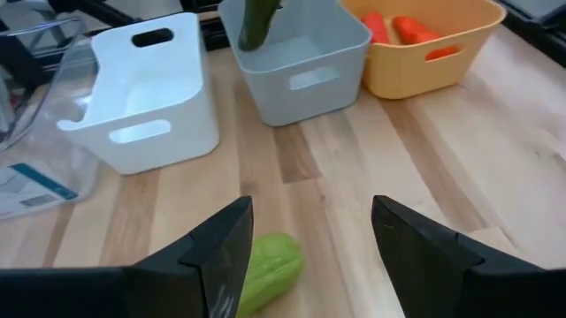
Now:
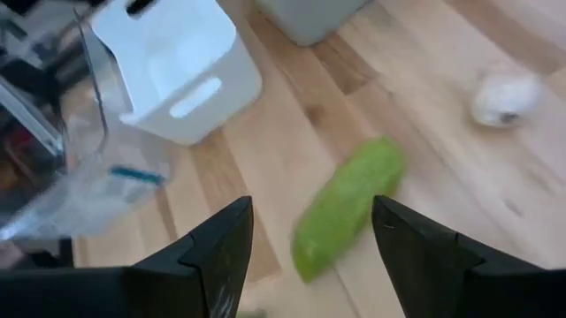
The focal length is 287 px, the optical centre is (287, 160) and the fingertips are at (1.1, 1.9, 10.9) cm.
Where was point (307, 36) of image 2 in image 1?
[273, 117]
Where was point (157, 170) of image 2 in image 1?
[76, 185]
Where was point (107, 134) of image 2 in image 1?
[29, 129]
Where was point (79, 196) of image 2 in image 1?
out of view
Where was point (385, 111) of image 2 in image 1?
[311, 211]
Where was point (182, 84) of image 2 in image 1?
[133, 114]
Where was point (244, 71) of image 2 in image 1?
[198, 126]
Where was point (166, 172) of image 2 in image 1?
[86, 190]
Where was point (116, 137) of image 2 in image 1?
[41, 136]
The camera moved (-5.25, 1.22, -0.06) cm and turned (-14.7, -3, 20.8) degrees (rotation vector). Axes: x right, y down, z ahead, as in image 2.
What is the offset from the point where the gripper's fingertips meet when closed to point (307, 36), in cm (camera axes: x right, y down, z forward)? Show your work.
Match in image 1: (273, 117)
Lens distortion: small
With the camera's turn undone = (273, 117) rotated by (14.7, 3, -20.8) degrees = (258, 45)
Parallax in x = 258 - 307 = -49 px
Pixels from centre = 258 - 287 = -29 px
Depth = (focal length * move right - pixels from centre * move ahead) / parallax = (287 * (-5.25) - (-29) * (-0.06)) / (-49) = (-1506.75 - 1.74) / (-49) = -1508.49 / (-49) = 30.8 cm
Right of the camera = (x - centre x) * depth / focal length = (307 - 287) * 30.8 / 287 = 2.1 cm
Down from the camera = (y - centre y) * depth / focal length = (36 - 160) * 30.8 / 287 = -13.3 cm
From the fingertips = (right, down, depth) - fingertips = (2.1, -13.3, 30.8) - (1.1, 1.9, 10.9) = (1.0, -15.2, 19.9) cm
Would closing now pinch that exact spot? no
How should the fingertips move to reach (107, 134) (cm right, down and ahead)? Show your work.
Match in image 1: (29, 129)
Lens distortion: small
With the camera's turn undone = (29, 129) rotated by (14.7, 3, -20.8) degrees = (43, 147)
Parallax in x = 43 - 107 = -64 px
Pixels from centre = 43 - 287 = -244 px
Depth = (focal length * move right - pixels from centre * move ahead) / parallax = (287 * (-5.25) - (-244) * (-0.06)) / (-64) = (-1506.75 - 14.64) / (-64) = -1521.39 / (-64) = 23.8 cm
Right of the camera ~ -15.1 cm
Down from the camera ~ -2.2 cm
From the fingertips = (right, down, depth) - fingertips = (-15.1, -2.2, 23.8) - (1.1, 1.9, 10.9) = (-16.2, -4.1, 12.9) cm
Would closing now pinch that exact spot? no
